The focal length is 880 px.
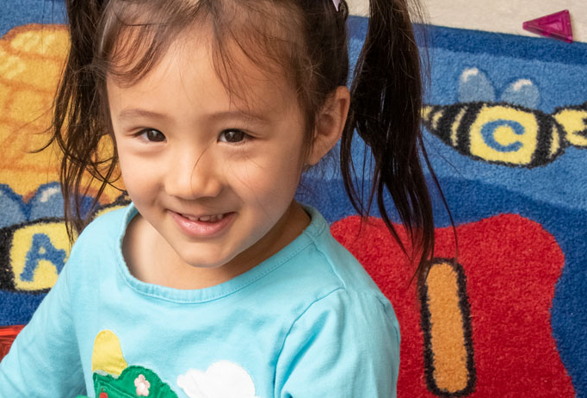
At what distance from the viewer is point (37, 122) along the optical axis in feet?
4.35

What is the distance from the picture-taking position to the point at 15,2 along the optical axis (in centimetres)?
146

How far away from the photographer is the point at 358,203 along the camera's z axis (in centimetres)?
124

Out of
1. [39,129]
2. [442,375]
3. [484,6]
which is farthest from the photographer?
[484,6]

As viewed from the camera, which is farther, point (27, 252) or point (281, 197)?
point (27, 252)

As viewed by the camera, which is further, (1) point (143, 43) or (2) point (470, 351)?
(2) point (470, 351)

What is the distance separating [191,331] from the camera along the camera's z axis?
28.1 inches

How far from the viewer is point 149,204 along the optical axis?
65 centimetres

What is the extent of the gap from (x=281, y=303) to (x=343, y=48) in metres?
0.20

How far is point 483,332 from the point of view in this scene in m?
1.15

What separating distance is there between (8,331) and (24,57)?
0.50m

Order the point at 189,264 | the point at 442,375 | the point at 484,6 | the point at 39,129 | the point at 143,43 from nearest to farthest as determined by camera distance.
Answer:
the point at 143,43 < the point at 189,264 < the point at 442,375 < the point at 39,129 < the point at 484,6

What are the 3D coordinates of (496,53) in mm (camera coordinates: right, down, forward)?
(339, -243, 1491)

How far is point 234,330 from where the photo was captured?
2.29 feet

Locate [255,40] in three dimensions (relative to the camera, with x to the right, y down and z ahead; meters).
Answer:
(-0.03, -0.11, 0.59)

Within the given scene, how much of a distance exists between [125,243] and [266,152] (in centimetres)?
23

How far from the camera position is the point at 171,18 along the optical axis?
1.95ft

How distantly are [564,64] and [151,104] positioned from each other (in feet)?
3.46

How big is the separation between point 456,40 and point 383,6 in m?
0.85

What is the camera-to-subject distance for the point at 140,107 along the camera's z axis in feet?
1.98

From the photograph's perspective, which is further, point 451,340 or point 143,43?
point 451,340

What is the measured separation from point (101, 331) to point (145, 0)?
0.31 metres

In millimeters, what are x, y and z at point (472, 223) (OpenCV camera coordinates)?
(252, 35, 1258)
